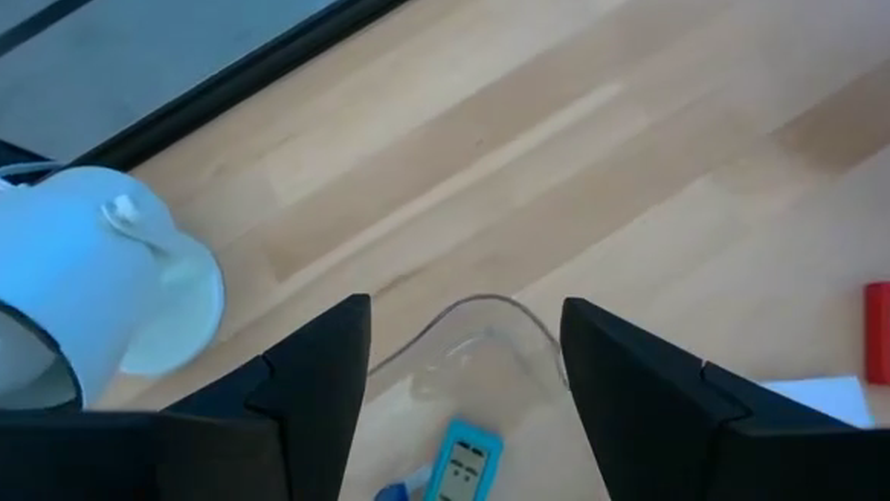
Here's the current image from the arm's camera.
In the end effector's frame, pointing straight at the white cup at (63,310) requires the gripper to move down.
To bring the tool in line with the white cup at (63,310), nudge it left.
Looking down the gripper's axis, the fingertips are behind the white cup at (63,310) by 3.2 in.
